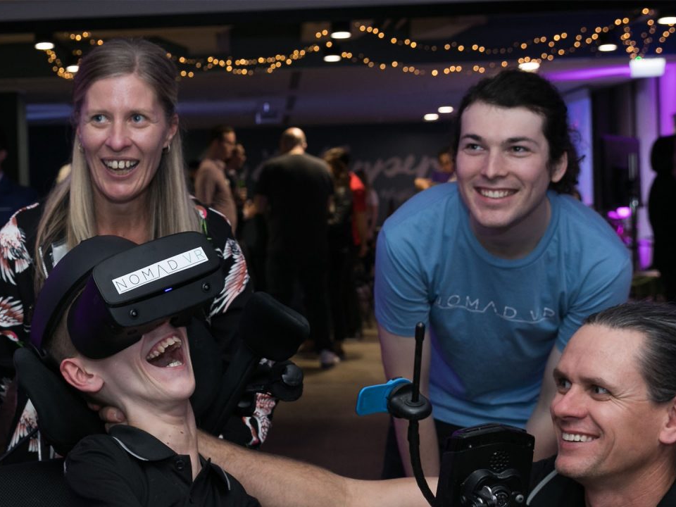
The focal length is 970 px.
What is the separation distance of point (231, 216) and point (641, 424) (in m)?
4.86

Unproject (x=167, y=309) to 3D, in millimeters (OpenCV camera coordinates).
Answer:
(-185, 61, 1051)

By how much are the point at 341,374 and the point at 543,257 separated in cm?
427

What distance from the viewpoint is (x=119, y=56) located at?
1548mm

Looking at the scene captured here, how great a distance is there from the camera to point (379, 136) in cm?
1627

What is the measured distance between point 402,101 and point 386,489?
1213cm

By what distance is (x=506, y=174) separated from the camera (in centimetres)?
171

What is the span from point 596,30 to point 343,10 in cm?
426

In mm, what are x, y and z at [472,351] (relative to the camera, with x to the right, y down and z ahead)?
(264, 192, 1908)

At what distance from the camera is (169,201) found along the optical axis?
1.65m

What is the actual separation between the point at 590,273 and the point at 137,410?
95cm

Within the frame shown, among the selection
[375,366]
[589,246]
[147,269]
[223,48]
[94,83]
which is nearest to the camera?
[147,269]

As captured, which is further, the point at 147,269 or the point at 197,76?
the point at 197,76

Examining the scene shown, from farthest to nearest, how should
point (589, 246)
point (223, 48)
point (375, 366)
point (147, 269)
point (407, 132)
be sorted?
point (407, 132) > point (223, 48) > point (375, 366) > point (589, 246) > point (147, 269)

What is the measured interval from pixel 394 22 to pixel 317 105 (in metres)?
5.23

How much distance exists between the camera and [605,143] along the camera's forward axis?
8738mm

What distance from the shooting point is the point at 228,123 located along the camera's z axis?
15.6 metres

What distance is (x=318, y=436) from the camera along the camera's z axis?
4.53 m

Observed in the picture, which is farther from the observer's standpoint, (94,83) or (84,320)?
(94,83)

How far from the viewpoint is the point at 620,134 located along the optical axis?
12.0 metres

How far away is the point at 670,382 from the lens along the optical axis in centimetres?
140

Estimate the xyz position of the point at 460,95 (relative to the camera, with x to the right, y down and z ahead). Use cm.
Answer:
(153, -197, 1206)

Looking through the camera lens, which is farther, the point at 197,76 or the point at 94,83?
the point at 197,76
